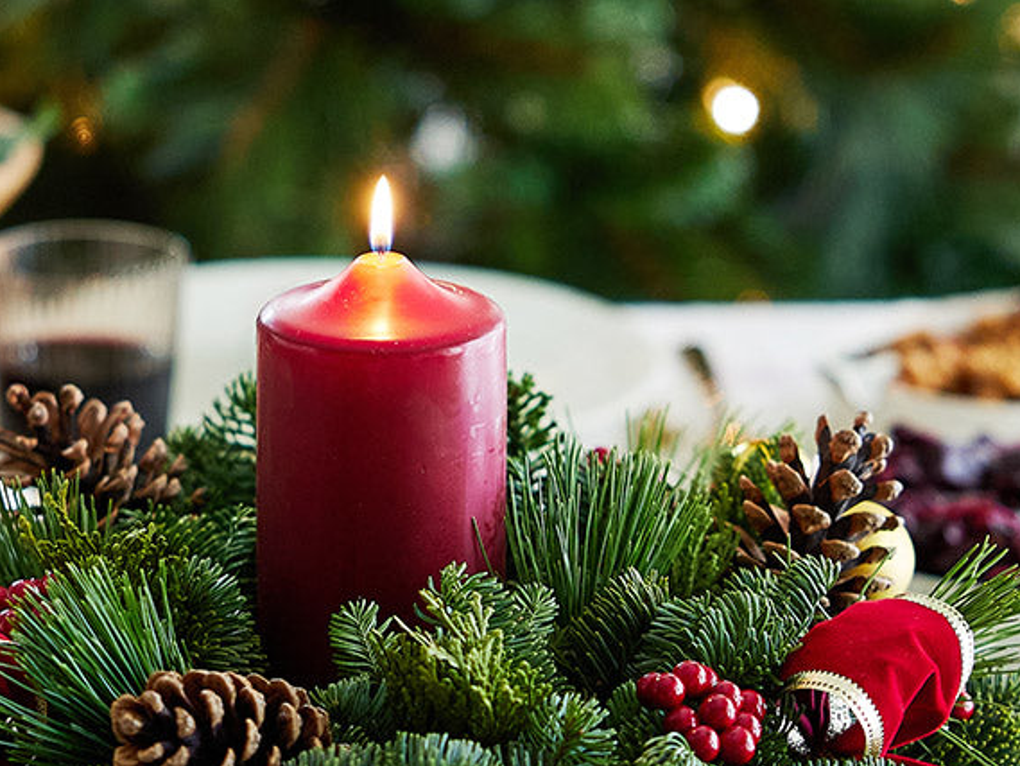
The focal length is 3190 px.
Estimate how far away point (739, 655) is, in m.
0.906
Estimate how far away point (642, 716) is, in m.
0.887
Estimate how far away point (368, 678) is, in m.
0.892
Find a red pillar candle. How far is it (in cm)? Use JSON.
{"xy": [371, 445], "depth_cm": 90.7}
